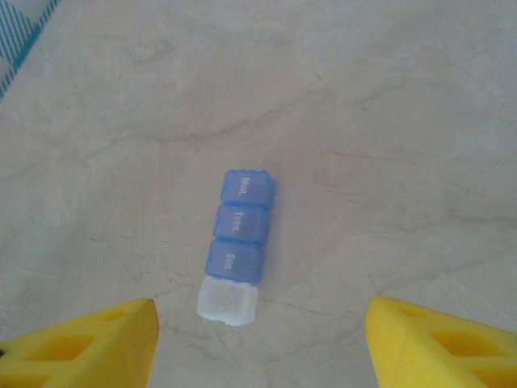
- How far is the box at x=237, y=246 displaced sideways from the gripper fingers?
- Left 15 mm.
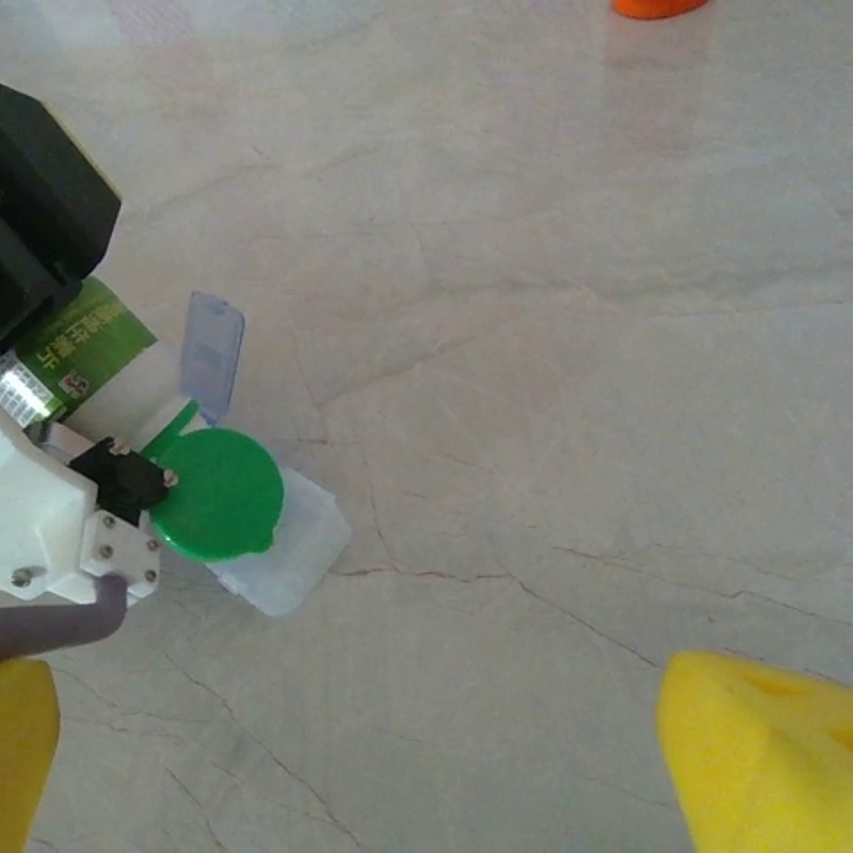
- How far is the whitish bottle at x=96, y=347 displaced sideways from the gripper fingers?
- Left 69 mm.
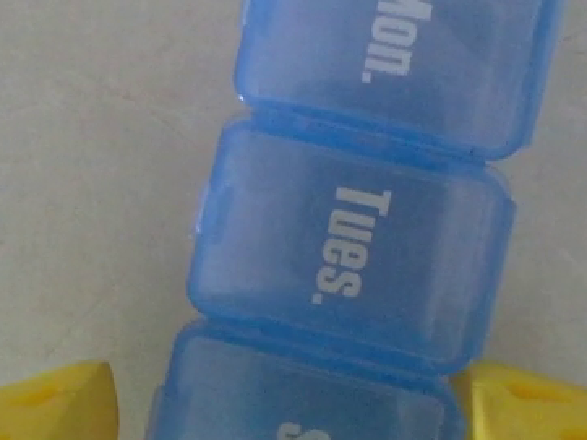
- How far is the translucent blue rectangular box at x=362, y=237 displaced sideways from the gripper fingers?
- Right 11 mm.
